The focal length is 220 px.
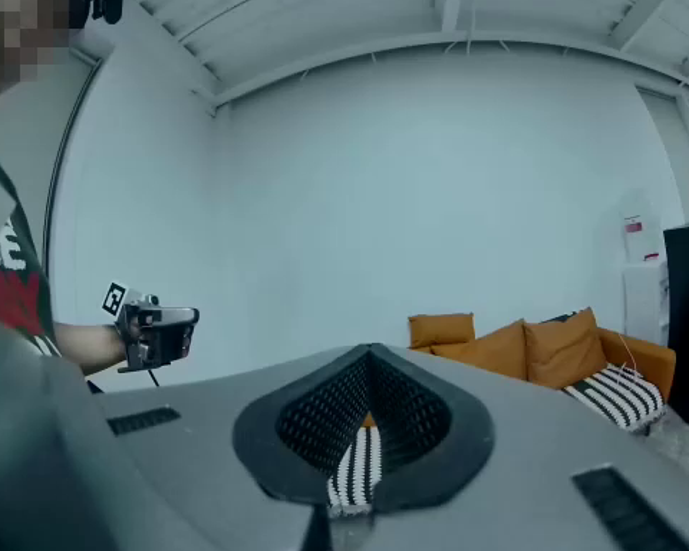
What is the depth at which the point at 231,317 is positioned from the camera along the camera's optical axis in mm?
1420

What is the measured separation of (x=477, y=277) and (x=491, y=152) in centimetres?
78.0

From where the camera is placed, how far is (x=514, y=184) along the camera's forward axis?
97.7 centimetres

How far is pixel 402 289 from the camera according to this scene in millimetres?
1158

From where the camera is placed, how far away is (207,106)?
1.259 metres

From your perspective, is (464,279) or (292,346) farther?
(292,346)

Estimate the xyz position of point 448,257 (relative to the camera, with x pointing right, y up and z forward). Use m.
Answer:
(0.567, 0.089, 1.096)

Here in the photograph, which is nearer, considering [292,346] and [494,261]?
[494,261]

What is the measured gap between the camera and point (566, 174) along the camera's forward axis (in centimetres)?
86.9

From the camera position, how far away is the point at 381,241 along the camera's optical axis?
1180 mm

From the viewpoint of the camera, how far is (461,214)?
42.07 inches

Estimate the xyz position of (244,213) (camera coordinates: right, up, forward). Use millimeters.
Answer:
(-682, 405, 1382)

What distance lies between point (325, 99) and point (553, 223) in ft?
5.660

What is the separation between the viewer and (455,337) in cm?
101.1

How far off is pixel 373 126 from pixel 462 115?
594mm

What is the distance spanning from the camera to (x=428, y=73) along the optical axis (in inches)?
41.31

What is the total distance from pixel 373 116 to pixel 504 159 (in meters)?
0.880

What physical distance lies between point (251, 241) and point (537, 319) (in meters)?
1.823

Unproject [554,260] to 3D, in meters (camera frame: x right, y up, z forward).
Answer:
(1.233, 0.050, 0.934)

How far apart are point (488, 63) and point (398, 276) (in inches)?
68.75

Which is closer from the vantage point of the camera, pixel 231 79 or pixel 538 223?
pixel 538 223
